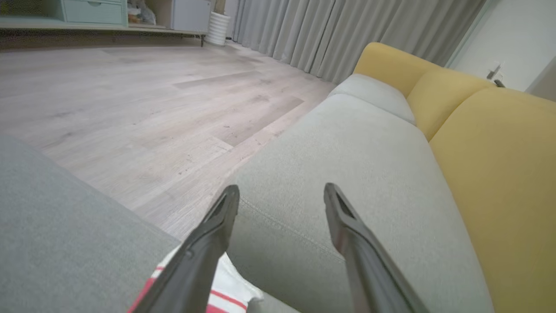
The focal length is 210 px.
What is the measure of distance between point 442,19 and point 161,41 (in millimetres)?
3098

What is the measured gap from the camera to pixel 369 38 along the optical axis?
2680 mm

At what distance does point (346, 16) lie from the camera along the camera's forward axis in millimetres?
2667

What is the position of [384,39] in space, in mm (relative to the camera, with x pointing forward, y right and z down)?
(2624, 1319, -1676)

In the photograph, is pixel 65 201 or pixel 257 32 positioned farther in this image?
pixel 257 32

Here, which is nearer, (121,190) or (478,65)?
(121,190)

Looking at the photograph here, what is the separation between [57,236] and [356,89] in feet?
5.187

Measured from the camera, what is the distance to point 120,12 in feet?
5.112

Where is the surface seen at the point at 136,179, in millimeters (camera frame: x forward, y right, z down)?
(761, -510, 20)

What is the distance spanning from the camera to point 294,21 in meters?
2.901

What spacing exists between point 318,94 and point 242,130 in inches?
56.14

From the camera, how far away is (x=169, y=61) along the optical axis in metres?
1.789

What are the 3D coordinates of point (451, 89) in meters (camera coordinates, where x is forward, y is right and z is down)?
(1.130, 0.940, -0.459)

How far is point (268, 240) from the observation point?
37.8 cm

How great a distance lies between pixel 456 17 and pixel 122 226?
346.7 centimetres

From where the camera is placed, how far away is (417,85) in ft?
6.270

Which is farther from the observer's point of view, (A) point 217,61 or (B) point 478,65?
(A) point 217,61

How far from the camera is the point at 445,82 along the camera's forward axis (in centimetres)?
127.0

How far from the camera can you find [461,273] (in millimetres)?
381

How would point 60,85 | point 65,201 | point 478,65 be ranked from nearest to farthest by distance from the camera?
1. point 65,201
2. point 60,85
3. point 478,65

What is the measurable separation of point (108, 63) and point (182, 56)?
2.334 ft

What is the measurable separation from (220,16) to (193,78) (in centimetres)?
142.2

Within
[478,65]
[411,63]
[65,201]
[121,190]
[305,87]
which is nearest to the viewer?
[65,201]
